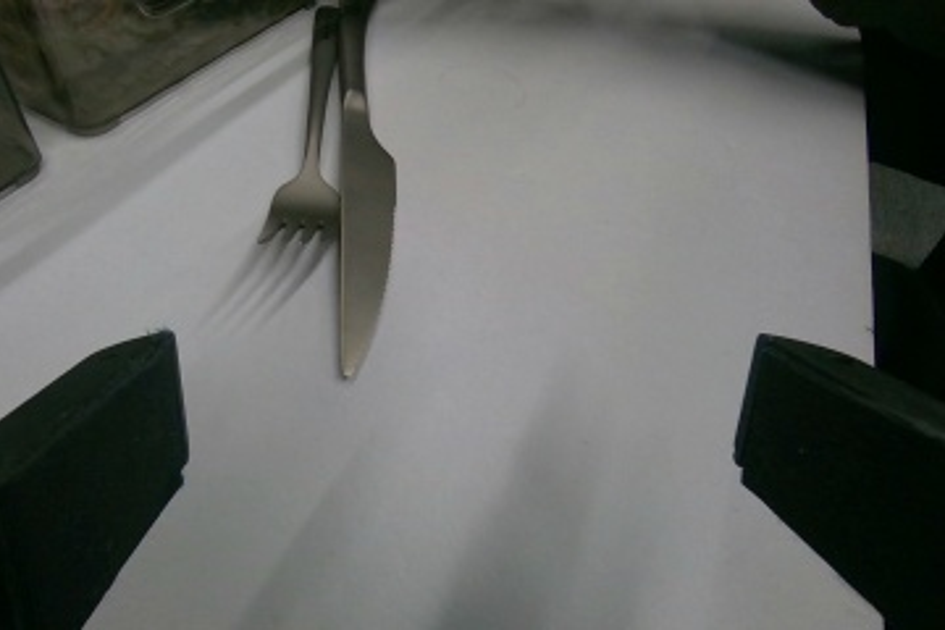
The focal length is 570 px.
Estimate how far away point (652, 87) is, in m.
0.273
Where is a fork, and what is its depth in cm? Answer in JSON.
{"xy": [303, 213], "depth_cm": 18.8}
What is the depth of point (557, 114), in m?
0.248
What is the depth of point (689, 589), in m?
0.130
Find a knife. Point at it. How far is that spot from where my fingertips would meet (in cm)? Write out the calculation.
Where the fingertips would meet: pixel (461, 348), depth: about 11.2 cm
Knife: pixel (368, 185), depth: about 20.0 cm
Ahead = object depth - fingertip depth = 20.0 - 11.2 = 8.8 cm
Right of the fingertips: about -2.4 cm
Down from the fingertips: about -5.2 cm
Straight-line distance = sqrt(ahead^2 + right^2 + down^2) = sqrt(8.8^2 + (-2.4)^2 + (-5.2)^2) = 10.5 cm
